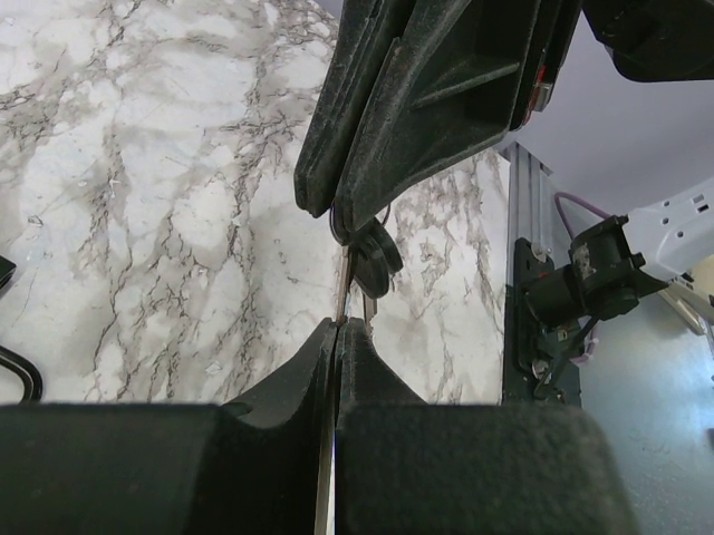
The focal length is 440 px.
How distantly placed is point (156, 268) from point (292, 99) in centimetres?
24.8

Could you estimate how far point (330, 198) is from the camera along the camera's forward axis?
11.6 centimetres

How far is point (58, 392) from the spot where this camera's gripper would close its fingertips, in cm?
19.3

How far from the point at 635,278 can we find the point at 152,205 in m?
0.432

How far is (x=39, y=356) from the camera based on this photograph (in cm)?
24.4

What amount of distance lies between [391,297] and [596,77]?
46.3cm

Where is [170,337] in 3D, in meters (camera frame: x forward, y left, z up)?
(0.288, 0.126, -0.042)

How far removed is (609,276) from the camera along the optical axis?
429 mm

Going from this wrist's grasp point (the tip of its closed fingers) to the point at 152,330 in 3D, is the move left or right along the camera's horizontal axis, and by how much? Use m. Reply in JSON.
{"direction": "left", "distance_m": 0.129}

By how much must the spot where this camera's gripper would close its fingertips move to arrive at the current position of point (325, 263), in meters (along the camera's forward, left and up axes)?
(0.241, 0.025, 0.027)

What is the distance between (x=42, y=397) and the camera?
0.778 feet

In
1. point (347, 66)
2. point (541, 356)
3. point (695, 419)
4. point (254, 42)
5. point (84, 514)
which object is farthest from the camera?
point (695, 419)

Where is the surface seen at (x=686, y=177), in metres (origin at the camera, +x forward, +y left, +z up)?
(0.683, -0.514, 0.151)

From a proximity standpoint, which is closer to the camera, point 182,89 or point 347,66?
point 347,66

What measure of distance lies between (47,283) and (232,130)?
204 millimetres

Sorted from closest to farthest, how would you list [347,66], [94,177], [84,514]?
[84,514]
[347,66]
[94,177]

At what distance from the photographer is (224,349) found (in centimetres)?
30.6

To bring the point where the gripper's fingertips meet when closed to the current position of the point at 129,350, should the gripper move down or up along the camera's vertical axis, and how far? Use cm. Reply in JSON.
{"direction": "down", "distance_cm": 3.0}

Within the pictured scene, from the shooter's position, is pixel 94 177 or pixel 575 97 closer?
pixel 94 177

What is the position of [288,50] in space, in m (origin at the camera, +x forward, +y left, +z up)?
(0.492, 0.082, 0.252)

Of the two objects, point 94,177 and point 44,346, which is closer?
point 44,346

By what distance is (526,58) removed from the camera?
5.40 inches

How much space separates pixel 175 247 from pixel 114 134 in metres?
0.101

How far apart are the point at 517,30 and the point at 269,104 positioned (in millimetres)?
349

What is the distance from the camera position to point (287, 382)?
0.089 meters

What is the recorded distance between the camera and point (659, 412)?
0.606 meters

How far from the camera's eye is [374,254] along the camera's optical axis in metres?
0.134
